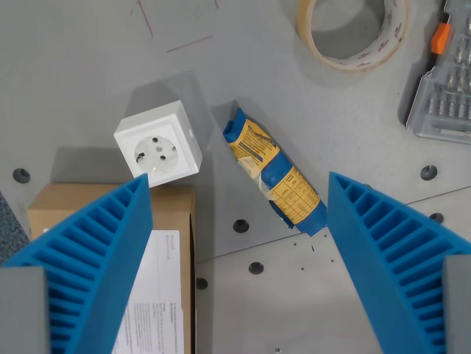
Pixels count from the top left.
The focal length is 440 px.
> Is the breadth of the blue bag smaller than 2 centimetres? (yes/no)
no
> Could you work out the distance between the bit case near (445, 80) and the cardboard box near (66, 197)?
38.1 centimetres
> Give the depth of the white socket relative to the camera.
42.3 centimetres
